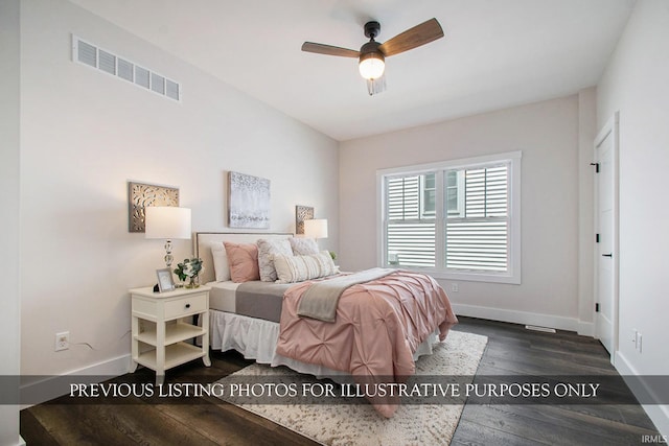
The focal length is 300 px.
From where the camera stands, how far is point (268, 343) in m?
2.56

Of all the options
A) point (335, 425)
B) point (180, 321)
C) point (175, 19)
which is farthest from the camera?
point (180, 321)

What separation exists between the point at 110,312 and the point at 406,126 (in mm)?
4396

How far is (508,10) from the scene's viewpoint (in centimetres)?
227

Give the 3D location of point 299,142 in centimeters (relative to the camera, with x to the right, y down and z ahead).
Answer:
(-54, -124, 457)

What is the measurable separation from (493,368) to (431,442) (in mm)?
1257

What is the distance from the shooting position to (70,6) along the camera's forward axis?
2.23 m

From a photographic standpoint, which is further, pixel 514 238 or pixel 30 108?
pixel 514 238

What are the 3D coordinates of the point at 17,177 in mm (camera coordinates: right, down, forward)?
(-1618, -235, 1515)

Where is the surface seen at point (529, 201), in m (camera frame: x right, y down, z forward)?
(2.56, -0.29, 3.91)

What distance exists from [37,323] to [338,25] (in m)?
3.14

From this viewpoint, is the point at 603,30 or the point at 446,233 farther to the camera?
the point at 446,233

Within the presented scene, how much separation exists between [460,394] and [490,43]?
2939 mm

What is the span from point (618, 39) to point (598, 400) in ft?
9.68

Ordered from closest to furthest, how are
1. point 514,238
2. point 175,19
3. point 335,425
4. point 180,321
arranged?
point 335,425
point 175,19
point 180,321
point 514,238

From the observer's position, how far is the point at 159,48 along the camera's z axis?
9.14 ft

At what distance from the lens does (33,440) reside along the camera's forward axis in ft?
5.51

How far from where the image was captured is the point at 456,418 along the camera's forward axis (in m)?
1.88

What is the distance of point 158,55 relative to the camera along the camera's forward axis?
2.79 m

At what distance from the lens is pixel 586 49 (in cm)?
274

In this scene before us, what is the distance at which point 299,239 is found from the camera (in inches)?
143

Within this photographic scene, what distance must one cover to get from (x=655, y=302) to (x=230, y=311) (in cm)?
318
